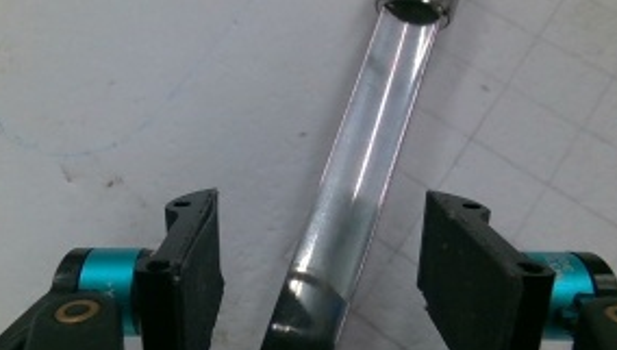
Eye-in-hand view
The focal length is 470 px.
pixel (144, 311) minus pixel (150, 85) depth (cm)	-7.5
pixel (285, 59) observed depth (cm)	14.7
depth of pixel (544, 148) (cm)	13.7
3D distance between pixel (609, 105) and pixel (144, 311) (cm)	13.8
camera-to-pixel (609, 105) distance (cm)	14.1
